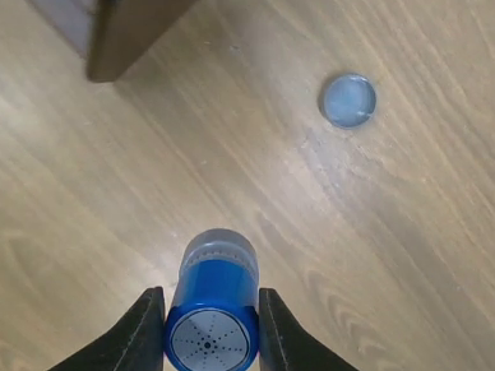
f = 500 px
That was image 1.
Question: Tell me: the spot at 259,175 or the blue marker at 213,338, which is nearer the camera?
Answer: the blue marker at 213,338

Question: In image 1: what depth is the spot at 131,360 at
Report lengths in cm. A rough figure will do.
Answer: ~9 cm

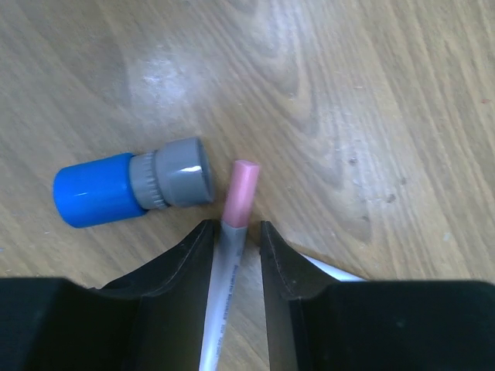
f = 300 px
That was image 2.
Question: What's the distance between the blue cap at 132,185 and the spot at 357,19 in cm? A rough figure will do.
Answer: ~12 cm

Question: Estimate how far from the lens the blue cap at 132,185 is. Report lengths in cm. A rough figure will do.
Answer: ~12 cm

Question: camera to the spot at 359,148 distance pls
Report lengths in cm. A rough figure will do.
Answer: ~15 cm

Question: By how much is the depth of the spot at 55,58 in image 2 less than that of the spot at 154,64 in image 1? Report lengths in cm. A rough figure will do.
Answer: 19 cm

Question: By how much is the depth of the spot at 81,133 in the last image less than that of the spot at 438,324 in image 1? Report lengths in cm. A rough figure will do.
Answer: 22 cm

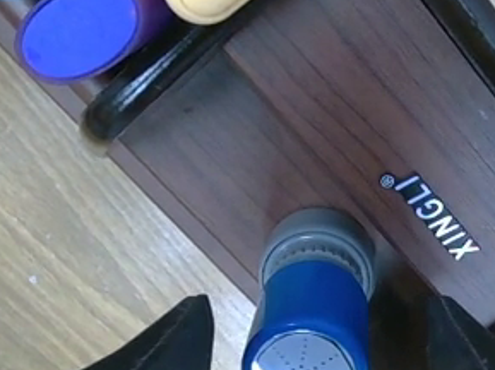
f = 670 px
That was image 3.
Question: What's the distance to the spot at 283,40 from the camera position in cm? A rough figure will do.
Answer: ~15 cm

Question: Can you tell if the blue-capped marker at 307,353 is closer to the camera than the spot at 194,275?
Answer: yes

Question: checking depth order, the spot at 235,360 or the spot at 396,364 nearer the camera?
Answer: the spot at 396,364

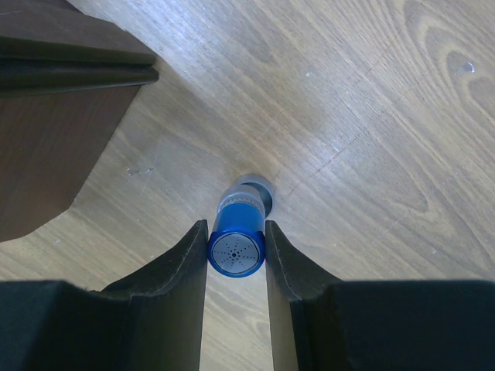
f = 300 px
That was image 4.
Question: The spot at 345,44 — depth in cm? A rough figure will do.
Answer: ~19 cm

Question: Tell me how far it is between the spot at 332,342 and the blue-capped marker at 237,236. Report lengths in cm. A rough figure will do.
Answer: ~10 cm

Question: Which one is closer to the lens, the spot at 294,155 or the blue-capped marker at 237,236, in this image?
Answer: the blue-capped marker at 237,236

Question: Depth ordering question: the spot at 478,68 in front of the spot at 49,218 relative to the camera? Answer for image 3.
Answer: yes

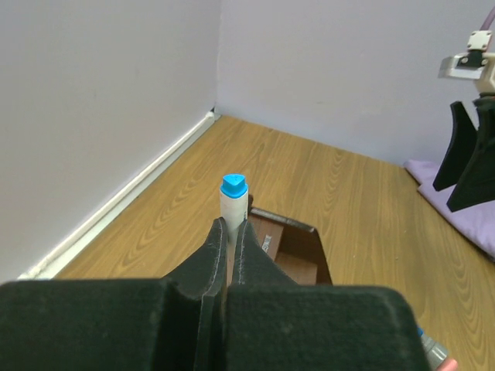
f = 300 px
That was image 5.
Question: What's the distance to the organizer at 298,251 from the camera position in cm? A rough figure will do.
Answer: ~33 cm

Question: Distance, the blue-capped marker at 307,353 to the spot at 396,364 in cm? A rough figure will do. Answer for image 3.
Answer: ~4 cm

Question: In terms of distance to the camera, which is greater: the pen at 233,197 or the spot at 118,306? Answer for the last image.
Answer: the pen at 233,197

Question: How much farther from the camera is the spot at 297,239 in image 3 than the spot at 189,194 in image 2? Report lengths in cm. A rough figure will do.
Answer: 3 cm

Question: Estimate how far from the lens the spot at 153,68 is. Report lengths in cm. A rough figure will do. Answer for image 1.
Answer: ~32 cm

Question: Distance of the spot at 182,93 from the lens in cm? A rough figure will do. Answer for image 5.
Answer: ~61 cm

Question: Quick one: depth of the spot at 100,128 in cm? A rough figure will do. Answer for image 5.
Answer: ~43 cm

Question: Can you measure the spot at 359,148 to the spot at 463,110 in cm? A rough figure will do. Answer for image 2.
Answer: ~6 cm

